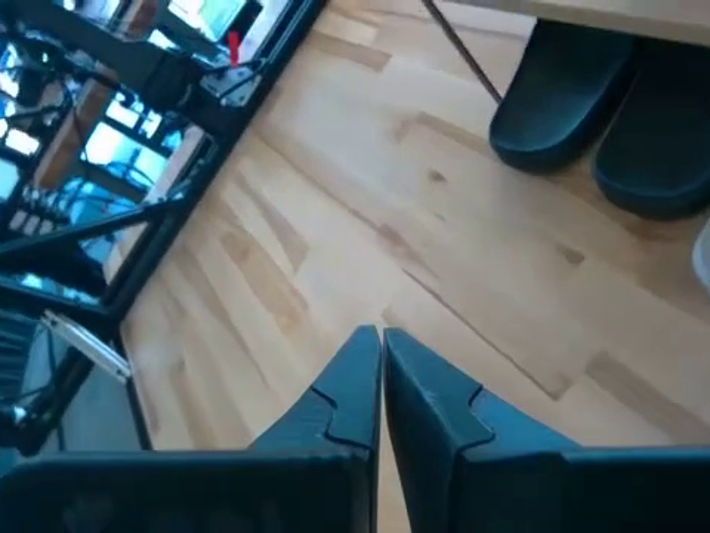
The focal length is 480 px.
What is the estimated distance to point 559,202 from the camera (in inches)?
13.55

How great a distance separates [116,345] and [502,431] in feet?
2.61

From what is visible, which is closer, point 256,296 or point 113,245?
point 256,296

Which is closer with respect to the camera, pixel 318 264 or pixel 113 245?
pixel 318 264

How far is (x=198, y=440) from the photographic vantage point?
1.717ft

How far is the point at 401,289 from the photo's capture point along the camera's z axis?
41.0 centimetres

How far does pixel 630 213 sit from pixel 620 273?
0.132 feet

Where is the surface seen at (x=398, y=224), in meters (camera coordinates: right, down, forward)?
(0.039, -0.038, 0.441)

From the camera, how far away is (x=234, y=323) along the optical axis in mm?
559

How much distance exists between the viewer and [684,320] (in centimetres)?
26.9

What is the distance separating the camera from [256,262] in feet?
1.88

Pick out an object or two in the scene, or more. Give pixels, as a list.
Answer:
- shelf [675,18]

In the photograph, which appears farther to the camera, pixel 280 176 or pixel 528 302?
pixel 280 176

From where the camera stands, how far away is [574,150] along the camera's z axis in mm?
340

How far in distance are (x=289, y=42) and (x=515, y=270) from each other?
522mm

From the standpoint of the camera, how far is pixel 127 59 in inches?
24.06

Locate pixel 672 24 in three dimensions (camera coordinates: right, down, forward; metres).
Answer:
(0.123, -0.094, 0.188)

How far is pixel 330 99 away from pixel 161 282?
0.38 metres
